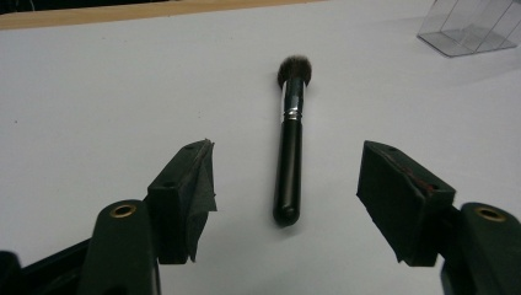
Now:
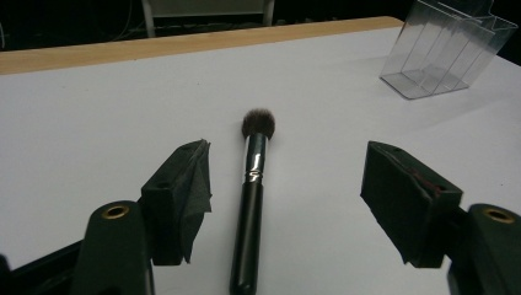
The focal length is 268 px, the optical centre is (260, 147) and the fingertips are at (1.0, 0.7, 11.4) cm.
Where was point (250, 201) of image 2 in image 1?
[291, 137]
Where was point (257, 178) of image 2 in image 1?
[297, 117]
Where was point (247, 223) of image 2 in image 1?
[290, 155]
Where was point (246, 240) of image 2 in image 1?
[290, 170]
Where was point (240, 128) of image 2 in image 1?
[276, 77]
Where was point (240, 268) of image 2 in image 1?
[284, 193]
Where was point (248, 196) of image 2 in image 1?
[289, 132]
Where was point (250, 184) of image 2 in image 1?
[289, 122]
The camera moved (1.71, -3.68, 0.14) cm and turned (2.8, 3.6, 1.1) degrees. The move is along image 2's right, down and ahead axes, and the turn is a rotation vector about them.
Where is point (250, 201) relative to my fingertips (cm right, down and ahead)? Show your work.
Match in image 1: (291, 137)
Lens distortion: small
Without the rotation = (291, 137) rotated by (-2.8, -3.6, -1.1) degrees = (274, 150)
Disparity in y = 150 − 201 = -51 px
Pixels from centre = 150 − 147 = 3 px
Depth = (focal length × move down − pixels from centre × move ahead) / disparity = (268 × (-3.68) − 3 × 0.14) / (-51) = (-986.24 − 0.42) / (-51) = -986.66 / (-51) = 19.3 cm
Right of the camera = (x − centre x) × depth / focal length = (250 − 260) × 19.3 / 268 = -0.7 cm
Down from the camera = (y − centre y) × depth / focal length = (201 − 147) × 19.3 / 268 = 3.9 cm
Offset = (right, down, depth) − fingertips = (-0.7, 3.9, 19.3) − (1.0, 0.7, 11.4) = (-1.7, 3.2, 7.9) cm
Between the fingers? no
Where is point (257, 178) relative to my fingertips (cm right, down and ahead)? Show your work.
Match in image 1: (297, 117)
Lens distortion: small
Without the rotation = (297, 117) rotated by (-2.8, -3.6, -1.1) degrees = (279, 130)
Disparity in y = 130 − 178 = -48 px
Pixels from centre = 130 − 147 = -17 px
Depth = (focal length × move down − pixels from centre × move ahead) / disparity = (268 × (-3.68) − (-17) × 0.14) / (-48) = (-986.24 − (-2.38)) / (-48) = -983.86 / (-48) = 20.5 cm
Right of the camera = (x − centre x) × depth / focal length = (257 − 260) × 20.5 / 268 = -0.2 cm
Down from the camera = (y − centre y) × depth / focal length = (178 − 147) × 20.5 / 268 = 2.4 cm
Offset = (right, down, depth) − fingertips = (-0.2, 2.4, 20.5) − (1.0, 0.7, 11.4) = (-1.2, 1.7, 9.1) cm
Between the fingers? no
